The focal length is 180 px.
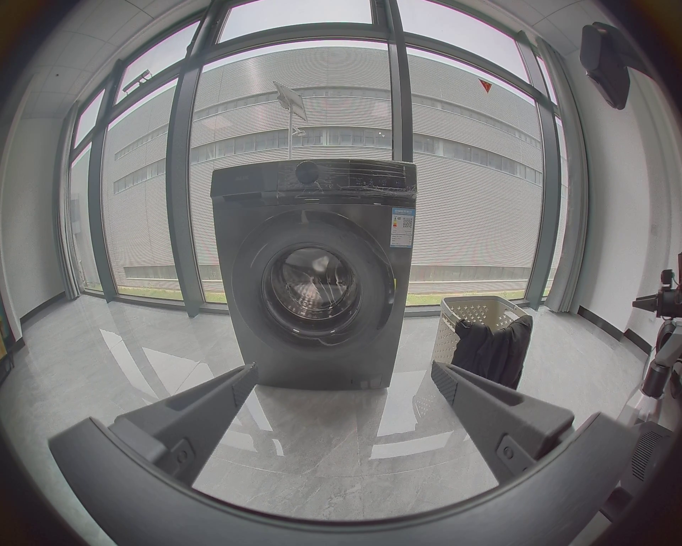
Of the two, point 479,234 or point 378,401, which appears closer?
point 378,401

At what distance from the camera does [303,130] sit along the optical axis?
3.083 ft

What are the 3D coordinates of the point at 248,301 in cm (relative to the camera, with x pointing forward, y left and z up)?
(52.0, 27.8, -8.7)

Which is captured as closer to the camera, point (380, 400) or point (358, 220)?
point (358, 220)

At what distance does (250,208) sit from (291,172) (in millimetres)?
149

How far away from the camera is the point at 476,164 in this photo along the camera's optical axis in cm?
98.7

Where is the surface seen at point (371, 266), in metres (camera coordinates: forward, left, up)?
(0.520, -0.089, 0.019)

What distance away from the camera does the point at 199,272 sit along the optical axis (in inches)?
47.33

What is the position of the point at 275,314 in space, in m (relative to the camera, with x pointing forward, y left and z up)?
(0.571, 0.209, -0.135)

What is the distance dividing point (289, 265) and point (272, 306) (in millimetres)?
148

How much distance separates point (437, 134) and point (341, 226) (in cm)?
108.1

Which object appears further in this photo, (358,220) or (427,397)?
(427,397)

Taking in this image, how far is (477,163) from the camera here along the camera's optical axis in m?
0.985

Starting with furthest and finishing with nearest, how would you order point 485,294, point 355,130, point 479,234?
1. point 485,294
2. point 479,234
3. point 355,130

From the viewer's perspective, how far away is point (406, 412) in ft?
1.901

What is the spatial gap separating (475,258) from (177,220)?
2154mm

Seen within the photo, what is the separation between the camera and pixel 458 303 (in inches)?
30.06

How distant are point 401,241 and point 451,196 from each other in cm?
91.6

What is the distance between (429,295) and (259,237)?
1.241 metres

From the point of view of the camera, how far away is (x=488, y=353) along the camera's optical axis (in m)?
0.498

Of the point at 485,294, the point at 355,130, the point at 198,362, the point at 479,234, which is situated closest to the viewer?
the point at 198,362

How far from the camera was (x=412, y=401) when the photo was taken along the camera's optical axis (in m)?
0.622

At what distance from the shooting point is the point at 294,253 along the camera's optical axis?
20.67 inches
